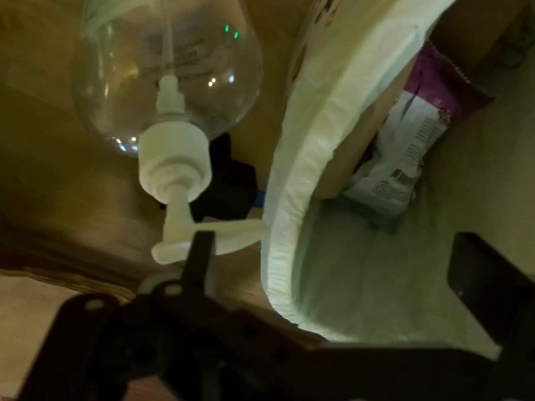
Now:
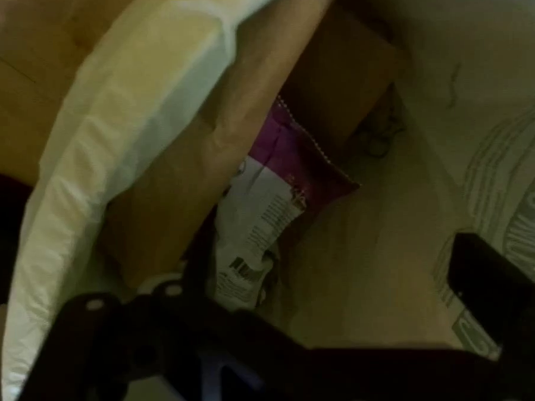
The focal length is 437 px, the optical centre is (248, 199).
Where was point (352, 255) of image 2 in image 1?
[491, 157]
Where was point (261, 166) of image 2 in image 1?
[412, 96]
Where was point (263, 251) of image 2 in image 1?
[417, 162]
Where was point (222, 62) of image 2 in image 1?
[414, 50]
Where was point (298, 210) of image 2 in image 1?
[444, 127]
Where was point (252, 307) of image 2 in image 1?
[406, 205]
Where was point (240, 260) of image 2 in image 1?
[398, 171]
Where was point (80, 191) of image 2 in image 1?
[325, 143]
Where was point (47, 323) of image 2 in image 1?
[301, 222]
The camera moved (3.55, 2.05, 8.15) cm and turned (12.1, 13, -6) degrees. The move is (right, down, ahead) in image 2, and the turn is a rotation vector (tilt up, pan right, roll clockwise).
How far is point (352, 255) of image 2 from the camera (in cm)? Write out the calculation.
Match in image 1: (491, 157)
Lens distortion: small
With the camera's turn undone = (491, 157) rotated by (-12.1, -13, 6) degrees = (373, 268)
Parallax in x = 373 - 352 = 21 px
Pixels from centre = 373 - 248 = 125 px
Depth = (focal length * move right - pixels from centre * move ahead) / parallax = (437 * 3.55 - 125 * 8.15) / 21 = (1551.35 - 1018.75) / 21 = 532.6 / 21 = 25.4 cm
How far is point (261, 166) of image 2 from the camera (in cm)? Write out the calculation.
Match in image 1: (412, 96)
Lens distortion: small
With the camera's turn undone = (412, 96) rotated by (-12.1, -13, 6) degrees = (308, 205)
Parallax in x = 308 - 261 = 47 px
Pixels from centre = 308 - 248 = 60 px
Depth = (focal length * move right - pixels from centre * move ahead) / parallax = (437 * 3.55 - 60 * 8.15) / 47 = (1551.35 - 489) / 47 = 1062.35 / 47 = 22.6 cm
